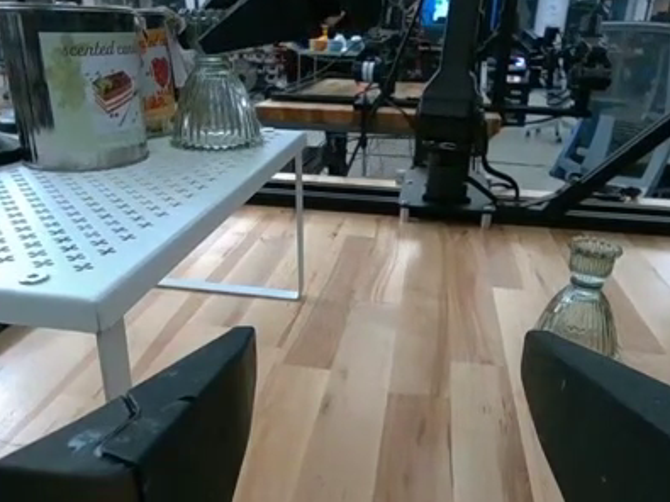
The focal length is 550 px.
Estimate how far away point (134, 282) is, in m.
0.20
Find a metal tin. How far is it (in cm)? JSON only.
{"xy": [72, 44], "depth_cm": 32.1}
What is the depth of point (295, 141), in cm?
42.3
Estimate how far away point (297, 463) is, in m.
0.32
